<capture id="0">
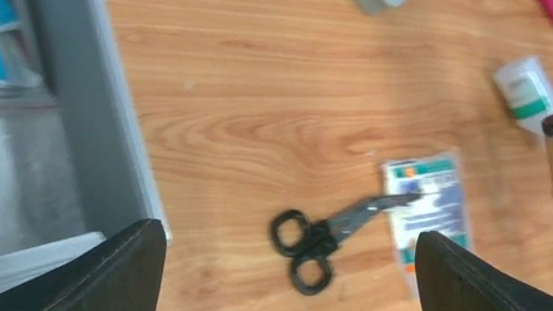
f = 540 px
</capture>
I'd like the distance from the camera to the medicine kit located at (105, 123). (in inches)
Roughly 9.4 inches from the viewpoint.
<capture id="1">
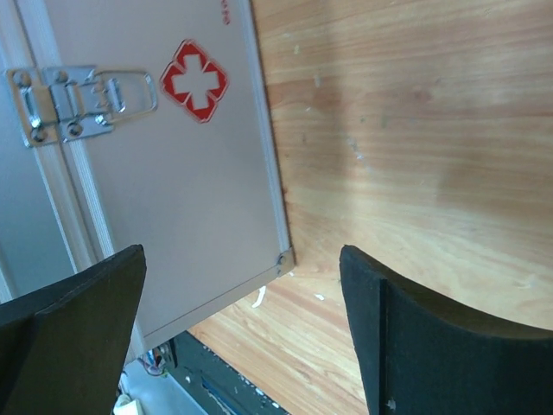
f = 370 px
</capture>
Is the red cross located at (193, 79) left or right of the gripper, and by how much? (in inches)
It comes to 1.1 inches to the left.
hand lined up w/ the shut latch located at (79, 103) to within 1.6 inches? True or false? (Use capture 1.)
False
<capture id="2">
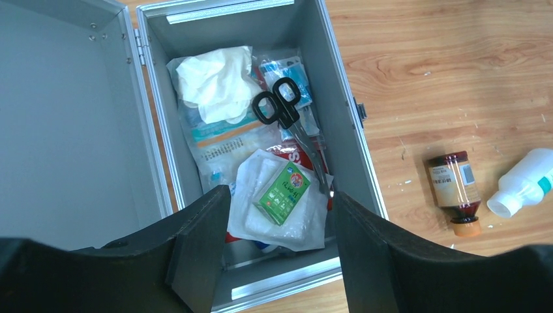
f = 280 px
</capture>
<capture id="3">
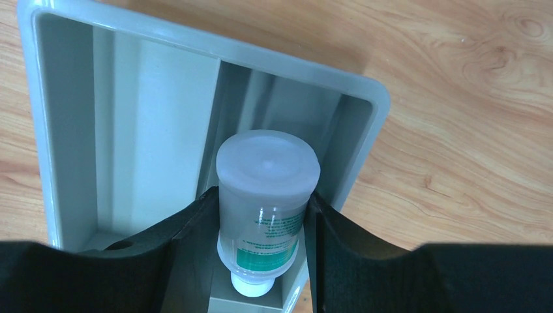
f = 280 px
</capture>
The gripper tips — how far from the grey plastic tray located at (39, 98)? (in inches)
4.1 inches from the fingertips.
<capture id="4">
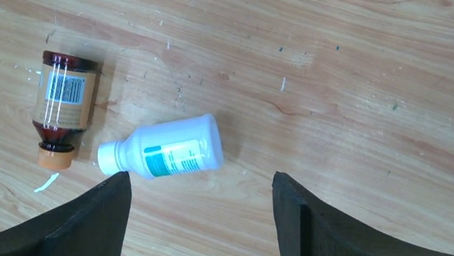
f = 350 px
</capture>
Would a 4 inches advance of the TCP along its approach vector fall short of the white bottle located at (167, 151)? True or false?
False
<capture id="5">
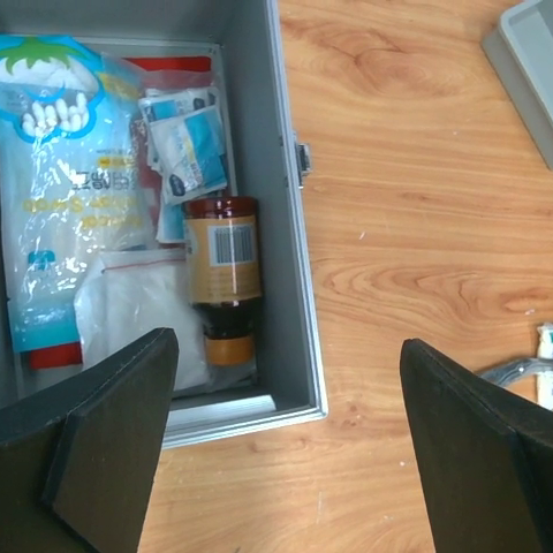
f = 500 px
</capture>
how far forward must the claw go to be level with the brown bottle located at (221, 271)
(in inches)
4.1 inches forward.
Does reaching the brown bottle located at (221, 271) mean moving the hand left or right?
Confirmed: left.
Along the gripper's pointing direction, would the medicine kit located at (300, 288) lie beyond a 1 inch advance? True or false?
True
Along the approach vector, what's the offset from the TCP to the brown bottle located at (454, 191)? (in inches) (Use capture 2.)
Roughly 4.0 inches.
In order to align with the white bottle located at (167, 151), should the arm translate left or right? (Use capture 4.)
I'd say left.
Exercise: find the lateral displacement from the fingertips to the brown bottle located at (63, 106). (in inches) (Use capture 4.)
About 4.7 inches to the left.
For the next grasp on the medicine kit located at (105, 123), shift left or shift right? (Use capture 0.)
Confirmed: left.
